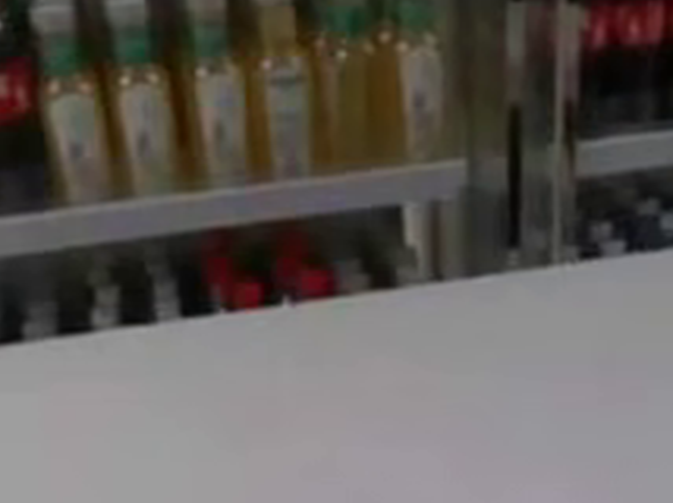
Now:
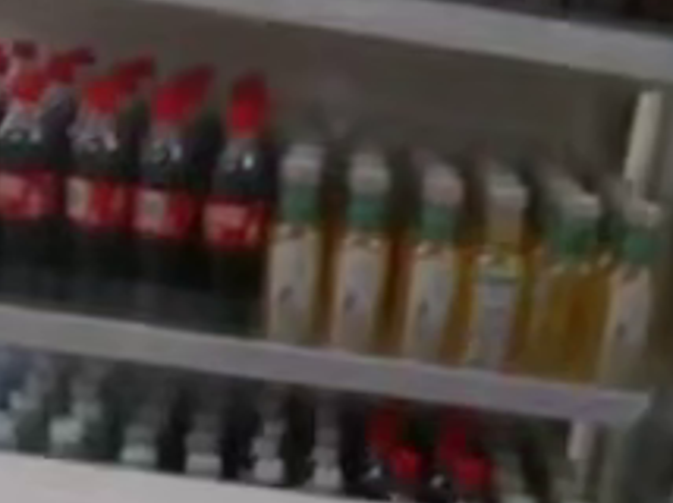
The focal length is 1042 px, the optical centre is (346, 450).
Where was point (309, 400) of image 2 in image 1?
[137, 257]
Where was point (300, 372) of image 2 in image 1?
[117, 228]
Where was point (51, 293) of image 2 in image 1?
out of view
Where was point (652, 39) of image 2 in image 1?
out of view
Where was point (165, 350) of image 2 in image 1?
out of view
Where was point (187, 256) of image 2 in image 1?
out of view
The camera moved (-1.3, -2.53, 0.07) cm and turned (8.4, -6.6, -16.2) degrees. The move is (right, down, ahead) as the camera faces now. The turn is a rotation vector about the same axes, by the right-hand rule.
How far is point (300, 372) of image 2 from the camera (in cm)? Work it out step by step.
Same point in image 1: (117, 228)
Lens distortion: small
With the camera's turn undone = (117, 228) rotated by (-8.4, 6.6, 16.2) degrees = (290, 348)
Parallax in y = 348 - 372 = -24 px
Pixels from centre = 348 - 450 = -102 px
Depth = (focal length * move down - pixels from centre * move ahead) / parallax = (1042 * (-2.53) - (-102) * 0.07) / (-24) = (-2636.26 - (-7.14)) / (-24) = -2629.12 / (-24) = 109.5 cm
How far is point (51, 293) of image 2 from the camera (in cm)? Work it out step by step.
Same point in image 1: out of view, so can't triangulate
Estimated depth ~ 109.3 cm
